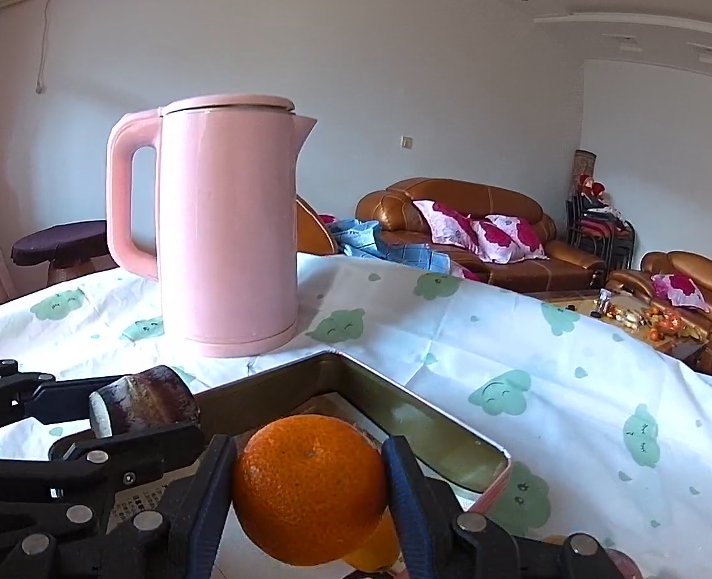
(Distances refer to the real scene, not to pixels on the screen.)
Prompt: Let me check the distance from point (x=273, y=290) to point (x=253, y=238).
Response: 0.05 m

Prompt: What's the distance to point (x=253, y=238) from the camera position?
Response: 0.32 m

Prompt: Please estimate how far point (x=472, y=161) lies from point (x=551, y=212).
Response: 1.32 m

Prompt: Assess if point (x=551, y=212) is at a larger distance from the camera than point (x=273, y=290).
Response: Yes

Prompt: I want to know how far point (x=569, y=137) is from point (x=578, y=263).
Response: 1.80 m

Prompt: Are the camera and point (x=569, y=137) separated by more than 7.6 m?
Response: No

